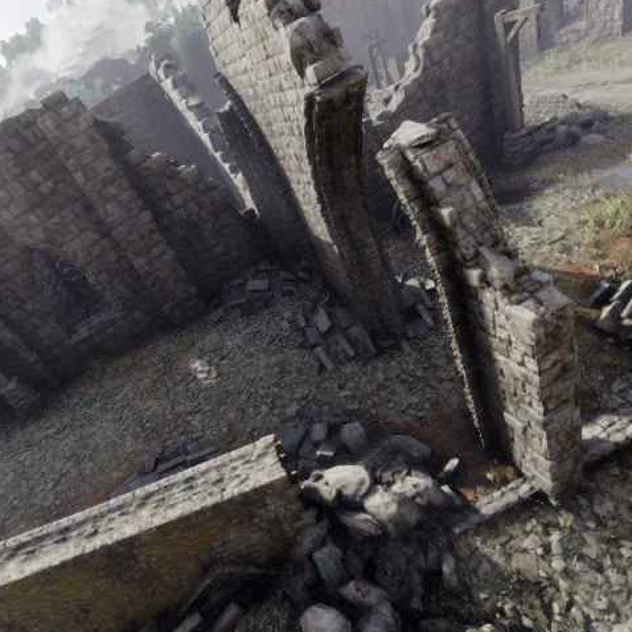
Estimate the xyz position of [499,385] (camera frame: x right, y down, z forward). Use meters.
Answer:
(2.65, 1.04, 6.36)

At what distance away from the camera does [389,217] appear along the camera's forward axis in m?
16.6

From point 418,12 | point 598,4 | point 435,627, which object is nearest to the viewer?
point 435,627

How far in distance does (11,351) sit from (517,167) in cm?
1820

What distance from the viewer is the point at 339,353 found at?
33.7ft

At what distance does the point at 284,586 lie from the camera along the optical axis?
664 centimetres

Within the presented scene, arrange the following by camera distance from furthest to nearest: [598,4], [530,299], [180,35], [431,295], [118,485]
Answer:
1. [180,35]
2. [598,4]
3. [431,295]
4. [118,485]
5. [530,299]

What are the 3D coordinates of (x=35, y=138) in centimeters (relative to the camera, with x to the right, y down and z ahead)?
(-767, -482, 1130)

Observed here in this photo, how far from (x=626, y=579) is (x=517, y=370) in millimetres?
3520

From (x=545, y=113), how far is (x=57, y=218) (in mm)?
19518

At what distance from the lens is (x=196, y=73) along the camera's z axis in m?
37.4

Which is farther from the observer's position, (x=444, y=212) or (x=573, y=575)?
(x=573, y=575)

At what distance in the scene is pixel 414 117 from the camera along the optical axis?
15.8 m

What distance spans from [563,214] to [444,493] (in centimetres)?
898

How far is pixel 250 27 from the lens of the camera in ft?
23.9

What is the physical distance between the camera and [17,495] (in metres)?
9.27

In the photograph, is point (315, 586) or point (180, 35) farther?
point (180, 35)

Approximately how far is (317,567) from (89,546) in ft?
11.5

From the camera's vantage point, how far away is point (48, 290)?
18.3 metres

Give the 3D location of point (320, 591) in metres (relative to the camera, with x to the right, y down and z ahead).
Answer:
(0.06, 4.36, 6.40)

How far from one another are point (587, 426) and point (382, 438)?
3.49 meters

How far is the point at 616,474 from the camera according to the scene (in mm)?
7031

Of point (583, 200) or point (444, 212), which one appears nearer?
point (444, 212)
